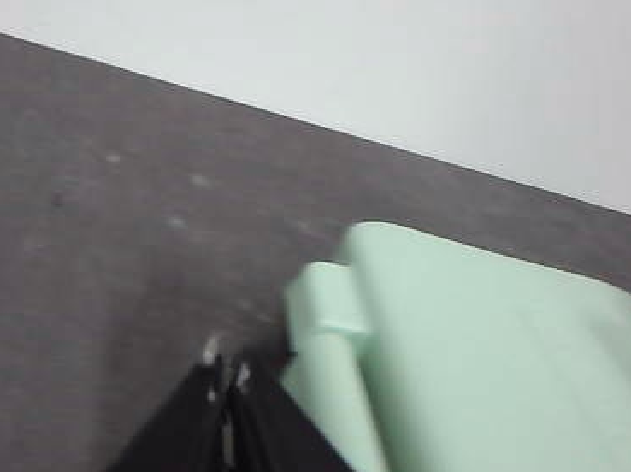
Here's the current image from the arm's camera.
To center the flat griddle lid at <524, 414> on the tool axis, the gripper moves 100 mm right and 94 mm down.
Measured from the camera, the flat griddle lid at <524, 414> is 266 mm away.
